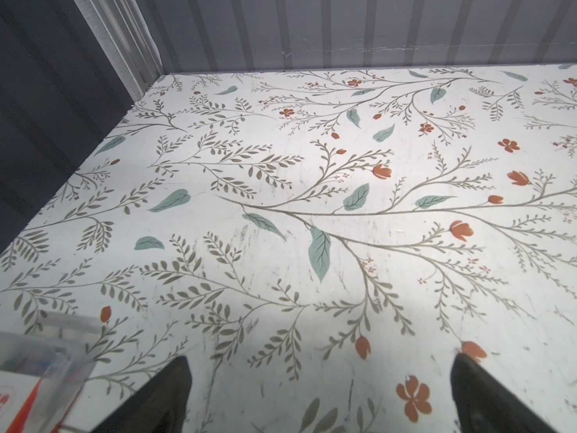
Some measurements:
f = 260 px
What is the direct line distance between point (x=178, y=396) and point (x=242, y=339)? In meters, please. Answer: 0.059 meters
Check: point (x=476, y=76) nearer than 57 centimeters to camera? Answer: Yes
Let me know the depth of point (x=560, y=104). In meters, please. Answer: 0.230 meters
